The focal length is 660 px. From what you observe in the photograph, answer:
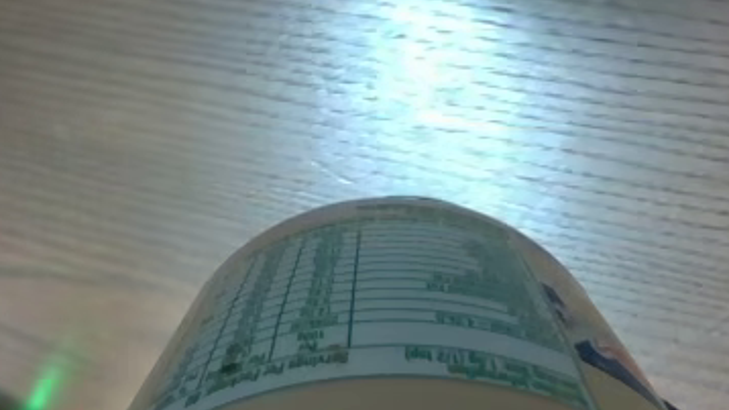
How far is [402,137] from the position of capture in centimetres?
17.1

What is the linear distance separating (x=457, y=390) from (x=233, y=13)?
0.121m

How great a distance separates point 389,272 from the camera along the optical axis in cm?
8.0

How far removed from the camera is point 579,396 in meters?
0.064

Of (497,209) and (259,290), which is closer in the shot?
(259,290)

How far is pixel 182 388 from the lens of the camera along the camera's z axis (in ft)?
0.231

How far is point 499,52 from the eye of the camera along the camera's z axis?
0.148m

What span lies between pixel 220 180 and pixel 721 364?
0.165 m

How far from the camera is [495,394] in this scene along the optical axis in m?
0.060

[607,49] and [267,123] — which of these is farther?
[267,123]

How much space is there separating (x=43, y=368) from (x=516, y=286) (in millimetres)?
304

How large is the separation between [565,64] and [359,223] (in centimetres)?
7.6

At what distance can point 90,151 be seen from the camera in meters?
0.202

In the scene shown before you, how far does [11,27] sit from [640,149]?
163 mm

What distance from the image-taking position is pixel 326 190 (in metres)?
0.191

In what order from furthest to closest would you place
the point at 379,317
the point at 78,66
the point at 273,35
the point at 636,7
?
the point at 78,66
the point at 273,35
the point at 636,7
the point at 379,317

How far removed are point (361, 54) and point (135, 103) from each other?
0.224ft

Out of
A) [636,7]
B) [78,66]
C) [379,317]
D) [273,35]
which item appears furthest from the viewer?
[78,66]

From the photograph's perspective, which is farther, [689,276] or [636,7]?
[689,276]

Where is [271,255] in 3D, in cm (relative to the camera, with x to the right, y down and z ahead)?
(-1.3, 0.7, 9.3)

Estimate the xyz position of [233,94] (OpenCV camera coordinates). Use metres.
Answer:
(-0.034, -0.029, 0.174)

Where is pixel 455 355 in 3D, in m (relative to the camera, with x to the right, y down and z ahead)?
(0.009, 0.015, 0.065)

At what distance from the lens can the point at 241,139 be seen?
18.4 centimetres
